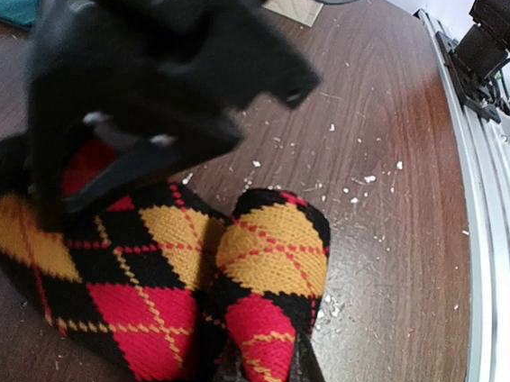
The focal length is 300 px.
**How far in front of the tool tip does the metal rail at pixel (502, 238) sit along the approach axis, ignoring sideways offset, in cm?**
9.6 centimeters ahead.

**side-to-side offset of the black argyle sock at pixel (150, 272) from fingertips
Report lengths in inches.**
Roughly 1.6 inches to the left.

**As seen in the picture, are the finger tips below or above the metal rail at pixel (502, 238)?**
In the picture, the finger tips are below the metal rail at pixel (502, 238).

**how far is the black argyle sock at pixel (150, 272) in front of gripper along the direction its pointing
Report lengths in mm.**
14 millimeters in the pointing direction.

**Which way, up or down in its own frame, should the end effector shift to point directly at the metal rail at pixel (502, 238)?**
It's down.

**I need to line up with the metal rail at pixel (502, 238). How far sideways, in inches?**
Estimate: 7.3 inches to the right.

